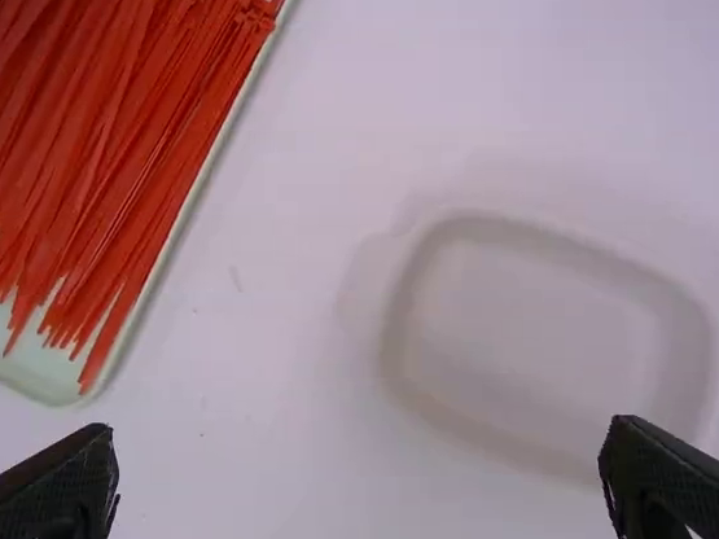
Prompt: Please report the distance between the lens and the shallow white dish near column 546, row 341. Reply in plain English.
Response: The shallow white dish near column 546, row 341 is at a depth of 32.1 centimeters.

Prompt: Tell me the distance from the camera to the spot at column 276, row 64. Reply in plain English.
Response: The distance from the camera to the spot at column 276, row 64 is 35.9 centimeters.

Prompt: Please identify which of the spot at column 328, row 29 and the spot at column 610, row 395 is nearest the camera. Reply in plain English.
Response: In the comparison between the spot at column 328, row 29 and the spot at column 610, row 395, the closer to the camera is the spot at column 610, row 395.

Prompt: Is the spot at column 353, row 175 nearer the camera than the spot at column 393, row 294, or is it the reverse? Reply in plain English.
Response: Comparing how far the spot at column 353, row 175 and the spot at column 393, row 294 are from the camera, the nearer is the spot at column 393, row 294.

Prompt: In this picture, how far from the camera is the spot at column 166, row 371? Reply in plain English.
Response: The distance from the camera to the spot at column 166, row 371 comes out to 33.6 centimeters.

